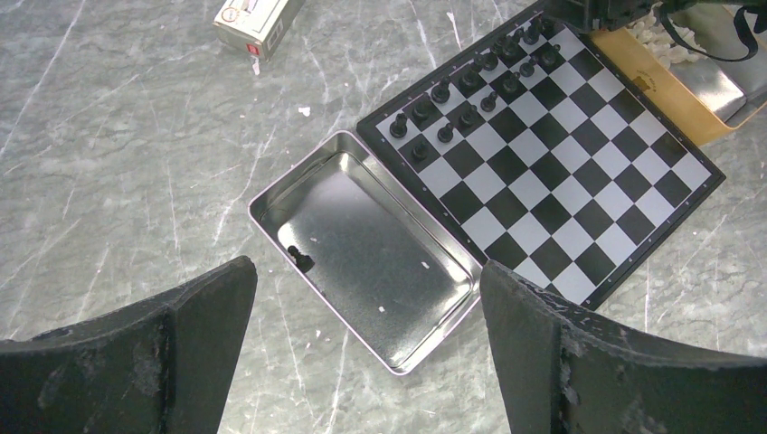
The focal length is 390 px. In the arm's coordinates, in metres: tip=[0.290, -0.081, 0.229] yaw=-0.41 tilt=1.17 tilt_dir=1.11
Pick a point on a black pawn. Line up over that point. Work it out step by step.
Black pawn: at (398, 128)
Where the gripper would land: (351, 305)
Gap right in the image ≈ 0.040 m
Gap up in the image ≈ 0.169 m
Image right, in the arm's axes = (cos(yaw), sin(yaw)) = (cos(-0.41), sin(-0.41)) = (0.917, -0.399)
Image up, in the arm's axes = (-sin(yaw), cos(yaw)) = (0.399, 0.917)
Move = gap right · image right + gap up · image up = 0.040 · (0.917, -0.399) + 0.169 · (0.399, 0.917) = (0.104, 0.139) m
New position = tip + move = (0.290, -0.081) + (0.104, 0.139) = (0.394, 0.058) m
Length of the move = √(0.104² + 0.139²) = 0.174 m
Lined up before moving (within 0.02 m)? 0.174 ≥ 0.02, so no
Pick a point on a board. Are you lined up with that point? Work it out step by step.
Board: at (563, 183)
Where the gripper would land: (351, 305)
Gap right in the image ≈ 0.209 m
Gap up in the image ≈ 0.122 m
Image right, in the arm's axes = (cos(yaw), sin(yaw)) = (cos(-0.41), sin(-0.41)) = (0.917, -0.399)
Image up, in the arm's axes = (-sin(yaw), cos(yaw)) = (0.399, 0.917)
Move = gap right · image right + gap up · image up = 0.209 · (0.917, -0.399) + 0.122 · (0.399, 0.917) = (0.240, 0.028) m
New position = tip + move = (0.290, -0.081) + (0.240, 0.028) = (0.530, -0.053) m
Length of the move = √(0.240² + 0.028²) = 0.242 m
Lined up (within 0.02 m)? 0.242 ≥ 0.02, so no
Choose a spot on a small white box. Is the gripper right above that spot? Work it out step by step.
Small white box: at (251, 22)
Where the gripper would land: (351, 305)
Gap right in the image ≈ -0.108 m
Gap up in the image ≈ 0.270 m
Image right, in the arm's axes = (cos(yaw), sin(yaw)) = (cos(-0.41), sin(-0.41)) = (0.917, -0.399)
Image up, in the arm's axes = (-sin(yaw), cos(yaw)) = (0.399, 0.917)
Move = gap right · image right + gap up · image up = -0.108 · (0.917, -0.399) + 0.270 · (0.399, 0.917) = (0.009, 0.291) m
New position = tip + move = (0.290, -0.081) + (0.009, 0.291) = (0.299, 0.210) m
Length of the move = √(0.009² + 0.291²) = 0.291 m
Lined up (within 0.02 m)? 0.291 ≥ 0.02, so no
